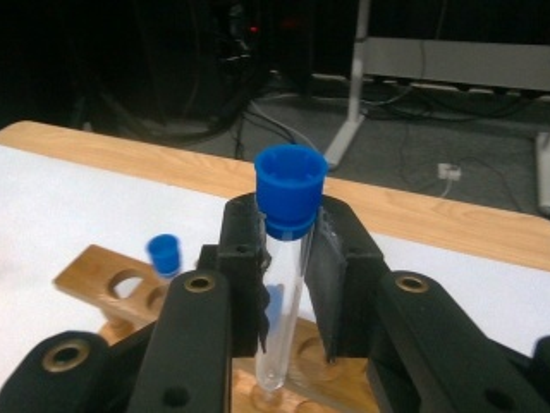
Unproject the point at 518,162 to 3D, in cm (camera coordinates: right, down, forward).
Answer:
(93.4, -16.9, 150.7)

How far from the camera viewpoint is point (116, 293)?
8.53 inches

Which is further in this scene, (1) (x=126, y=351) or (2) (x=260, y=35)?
(2) (x=260, y=35)

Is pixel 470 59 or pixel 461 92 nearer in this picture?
pixel 470 59

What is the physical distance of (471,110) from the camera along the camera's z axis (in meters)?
1.826

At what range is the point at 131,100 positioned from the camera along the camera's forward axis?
61.43 inches

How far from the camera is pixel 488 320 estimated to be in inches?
11.33

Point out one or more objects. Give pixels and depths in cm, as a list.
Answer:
- blue cap [291,190]: 6.9 cm
- wooden rack [97,274]: 22.2 cm

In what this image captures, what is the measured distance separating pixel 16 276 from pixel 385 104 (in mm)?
1857

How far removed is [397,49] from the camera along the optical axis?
1.515 m

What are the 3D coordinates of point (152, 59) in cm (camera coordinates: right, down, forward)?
(-48.9, -58.4, 144.5)

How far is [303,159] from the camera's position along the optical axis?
0.246ft

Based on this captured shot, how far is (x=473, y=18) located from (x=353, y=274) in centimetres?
192.0

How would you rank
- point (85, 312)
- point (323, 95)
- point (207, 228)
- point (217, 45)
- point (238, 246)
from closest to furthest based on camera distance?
point (238, 246)
point (85, 312)
point (207, 228)
point (217, 45)
point (323, 95)

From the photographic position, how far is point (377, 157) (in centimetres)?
157.4

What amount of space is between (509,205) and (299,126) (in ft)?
3.005

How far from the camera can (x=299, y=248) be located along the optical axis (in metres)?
0.082

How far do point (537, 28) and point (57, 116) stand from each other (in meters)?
1.996
